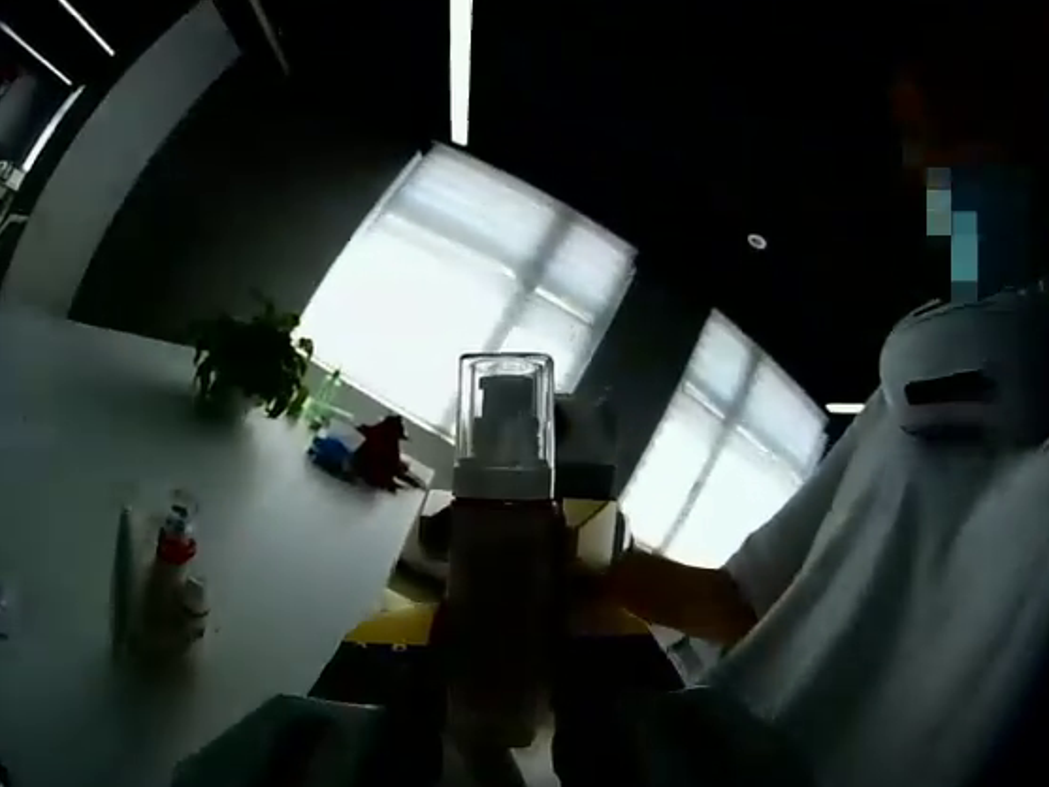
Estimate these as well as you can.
Is the bottle at 505,526 more than 5.2 centimetres in width? Return JSON.
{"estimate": false}
How far away does the bottle at 505,526 sit from the point where this was shot? In cm, please. Roughly is fine. Return JSON.
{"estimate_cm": 10}
Depth estimate for the potted plant, please. In cm, please. Roughly is fine. Return JSON.
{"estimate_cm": 90}
